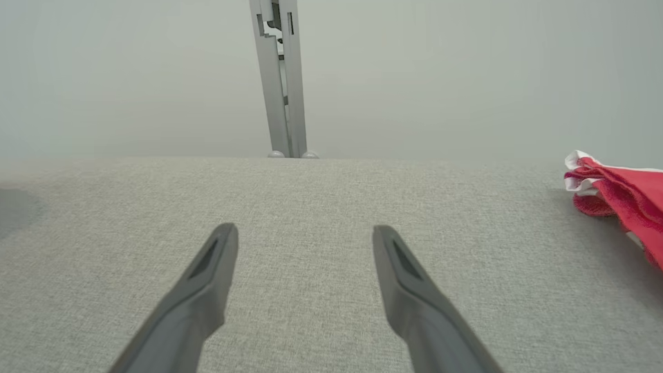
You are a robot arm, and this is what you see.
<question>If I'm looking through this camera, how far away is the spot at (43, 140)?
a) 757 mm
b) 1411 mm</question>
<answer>a</answer>
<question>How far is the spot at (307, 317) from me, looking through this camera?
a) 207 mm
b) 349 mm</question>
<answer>a</answer>
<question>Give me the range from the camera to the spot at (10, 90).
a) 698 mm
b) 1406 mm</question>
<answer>a</answer>
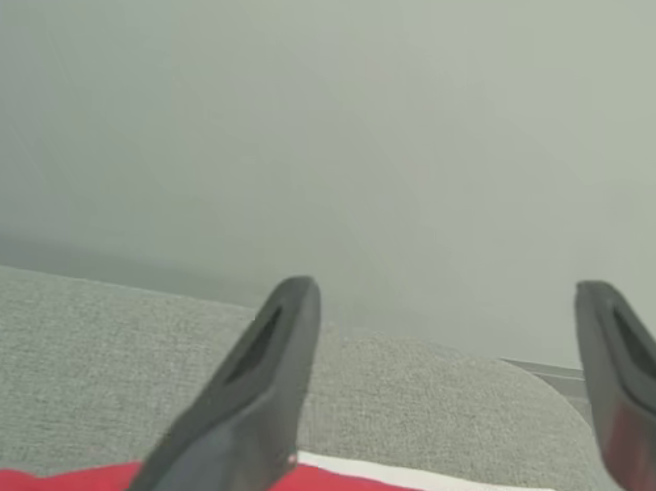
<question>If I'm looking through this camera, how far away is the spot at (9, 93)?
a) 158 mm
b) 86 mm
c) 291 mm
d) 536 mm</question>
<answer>d</answer>
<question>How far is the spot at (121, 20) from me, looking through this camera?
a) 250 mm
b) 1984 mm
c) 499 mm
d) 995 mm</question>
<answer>c</answer>
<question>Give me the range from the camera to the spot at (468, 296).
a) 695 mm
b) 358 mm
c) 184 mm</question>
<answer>a</answer>
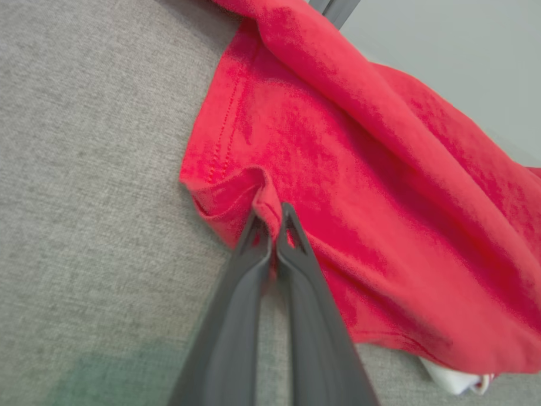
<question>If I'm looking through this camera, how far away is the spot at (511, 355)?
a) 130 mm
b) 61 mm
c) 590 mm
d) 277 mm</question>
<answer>a</answer>
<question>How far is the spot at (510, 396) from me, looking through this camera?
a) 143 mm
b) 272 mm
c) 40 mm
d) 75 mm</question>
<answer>a</answer>
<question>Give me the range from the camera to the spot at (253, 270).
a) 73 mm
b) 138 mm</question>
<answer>a</answer>
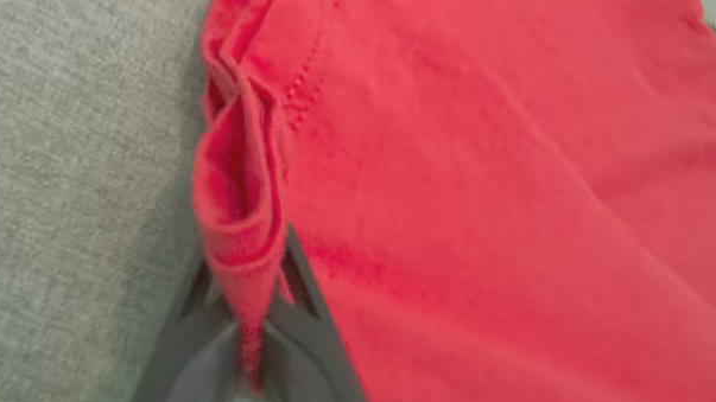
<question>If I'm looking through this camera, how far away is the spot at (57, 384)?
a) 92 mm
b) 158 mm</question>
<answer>a</answer>
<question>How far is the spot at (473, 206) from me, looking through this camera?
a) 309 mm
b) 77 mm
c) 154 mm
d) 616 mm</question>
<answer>c</answer>
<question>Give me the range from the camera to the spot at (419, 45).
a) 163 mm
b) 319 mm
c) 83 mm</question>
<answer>a</answer>
